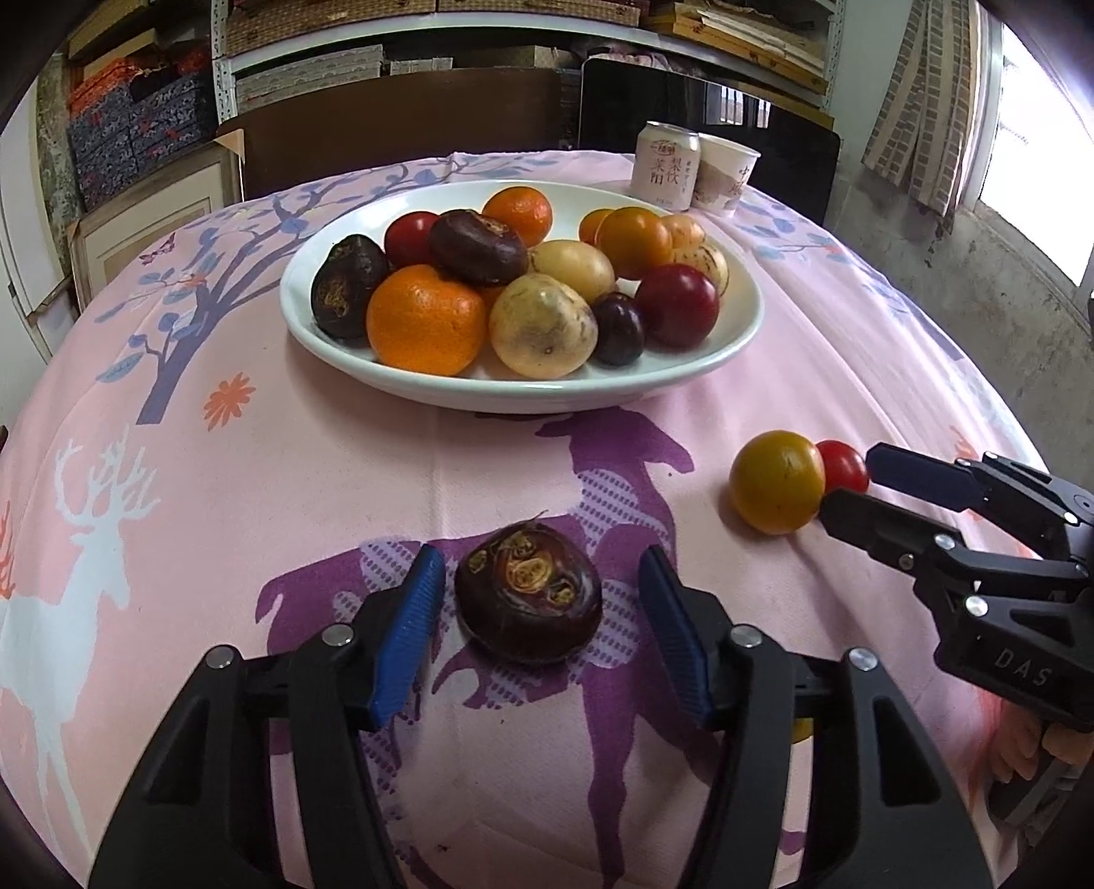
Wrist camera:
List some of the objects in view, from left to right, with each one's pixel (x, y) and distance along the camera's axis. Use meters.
dark brown water chestnut: [342, 288], 0.154 m
red cherry tomato: [405, 243], 0.160 m
dark brown water chestnut: [479, 250], 0.138 m
white oval plate: [487, 386], 0.123 m
dark brown water chestnut: [528, 594], 0.101 m
pale yellow potato: [540, 327], 0.141 m
pale yellow potato: [578, 264], 0.169 m
yellow-orange tomato: [589, 225], 0.228 m
yellow-orange tomato: [636, 241], 0.176 m
white beverage can: [667, 156], 0.314 m
red cherry tomato: [678, 306], 0.167 m
yellow-orange tomato: [684, 230], 0.208 m
pale yellow potato: [706, 257], 0.184 m
white paper cup: [725, 166], 0.322 m
yellow-orange tomato: [777, 483], 0.125 m

